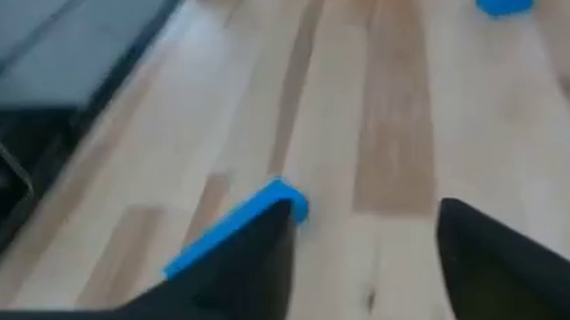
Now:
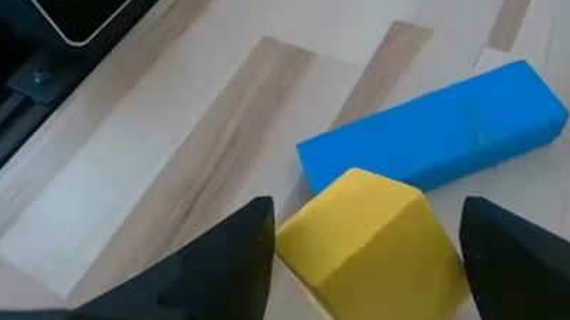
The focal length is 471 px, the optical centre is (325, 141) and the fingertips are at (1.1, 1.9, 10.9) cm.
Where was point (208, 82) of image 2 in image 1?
[93, 245]
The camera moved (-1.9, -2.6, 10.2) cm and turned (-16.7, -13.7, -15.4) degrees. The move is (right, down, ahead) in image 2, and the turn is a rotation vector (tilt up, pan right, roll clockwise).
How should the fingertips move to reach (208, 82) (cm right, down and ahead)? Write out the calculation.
In image 1: (93, 245)
Lens distortion: small
With the camera's turn undone = (93, 245) rotated by (16.7, 13.7, 15.4) degrees = (221, 59)
Parallax in y = 59 - 82 = -23 px
Pixels from centre = 59 - 141 = -82 px
Depth = (focal length × move down - pixels from centre × move ahead) / parallax = (471 × (-2.6) - (-82) × 10.2) / (-23) = (-1224.6 - (-836.4)) / (-23) = -388.2 / (-23) = 16.9 cm
Right of the camera = (x - centre x) × depth / focal length = (208 - 325) × 16.9 / 471 = -4.2 cm
Down from the camera = (y - centre y) × depth / focal length = (82 - 141) × 16.9 / 471 = -2.1 cm
From the fingertips = (right, down, depth) - fingertips = (-4.2, -2.1, 16.9) - (1.1, 1.9, 10.9) = (-5.3, -4.0, 6.0) cm
Would closing now pinch that exact spot? no
